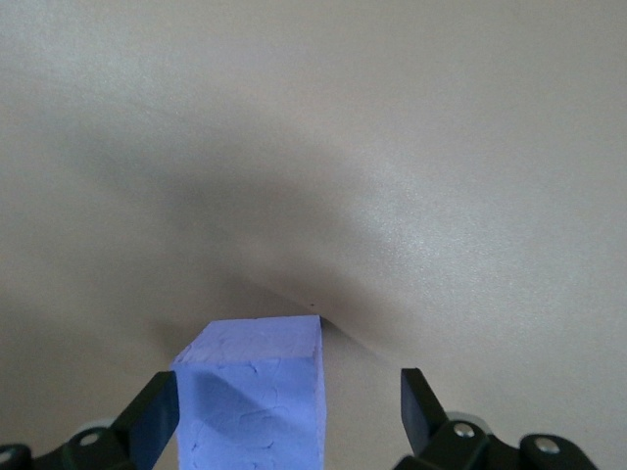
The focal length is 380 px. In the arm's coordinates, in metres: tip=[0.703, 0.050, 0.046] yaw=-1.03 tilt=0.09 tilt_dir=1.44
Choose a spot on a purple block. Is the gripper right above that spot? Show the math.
Purple block: pixel (255, 401)
Going straight down, the gripper lands at: (291, 374)
Gap right in the image ≈ -0.014 m
Gap up in the image ≈ -0.007 m
Image right, in the arm's axes = (cos(yaw), sin(yaw)) = (cos(-1.03), sin(-1.03)) = (0.515, -0.857)
Image up, in the arm's axes = (-sin(yaw), cos(yaw)) = (0.857, 0.515)
Move = gap right * image right + gap up * image up = -0.014 * (0.515, -0.857) + (-0.007) * (0.857, 0.515) = (-0.013, 0.008) m
New position = tip + move = (0.703, 0.050) + (-0.013, 0.008) = (0.690, 0.058) m
Distance to move = sqrt((-0.013)^2 + 0.008^2) = 0.015 m
Lined up (within 0.02 m)? 0.015 < 0.02, so yes
